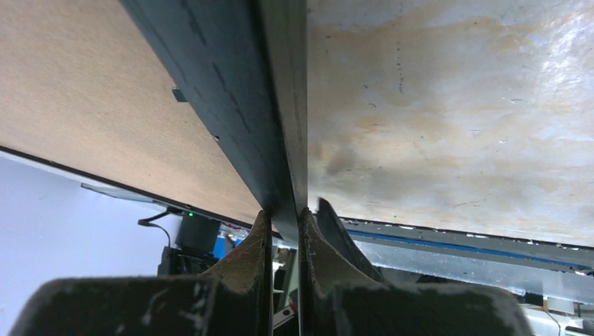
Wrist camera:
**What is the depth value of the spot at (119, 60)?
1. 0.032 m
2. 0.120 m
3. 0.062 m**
2.

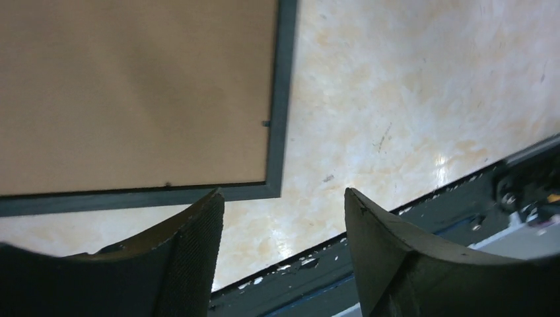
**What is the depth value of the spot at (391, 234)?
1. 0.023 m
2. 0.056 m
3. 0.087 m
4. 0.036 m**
3.

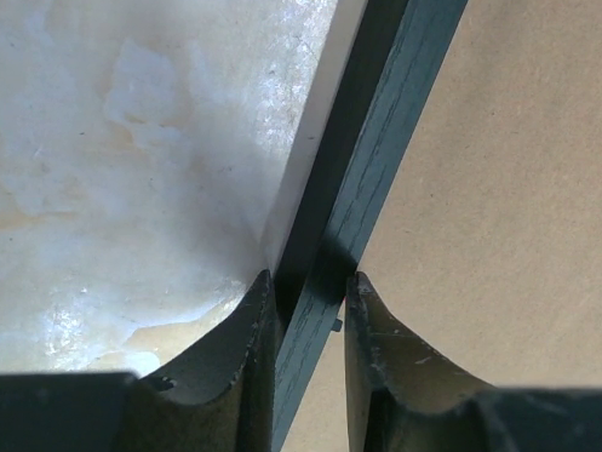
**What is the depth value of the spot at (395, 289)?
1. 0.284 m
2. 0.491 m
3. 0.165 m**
3.

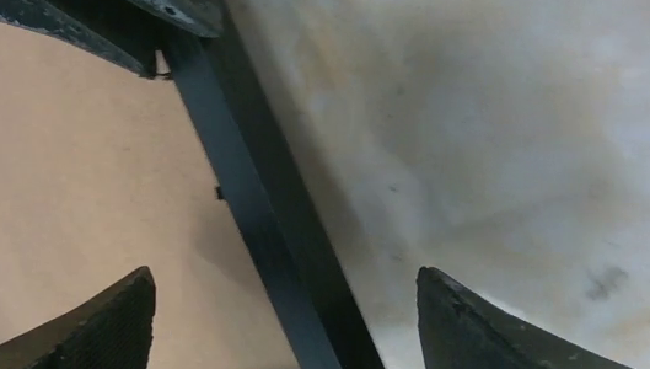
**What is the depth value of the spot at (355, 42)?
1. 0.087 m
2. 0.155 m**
2.

